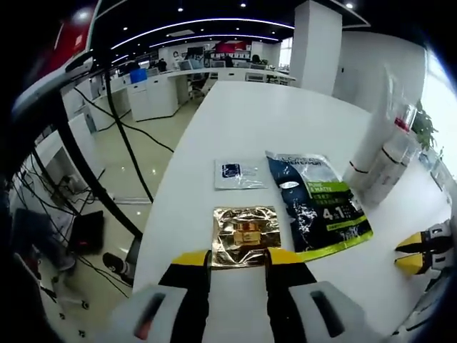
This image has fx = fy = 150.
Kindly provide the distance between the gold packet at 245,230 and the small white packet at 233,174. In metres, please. 0.076 m
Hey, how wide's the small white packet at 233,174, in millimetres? 67 mm
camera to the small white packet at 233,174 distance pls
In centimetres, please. 18.8 cm
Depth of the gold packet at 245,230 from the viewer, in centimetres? 13.5 cm
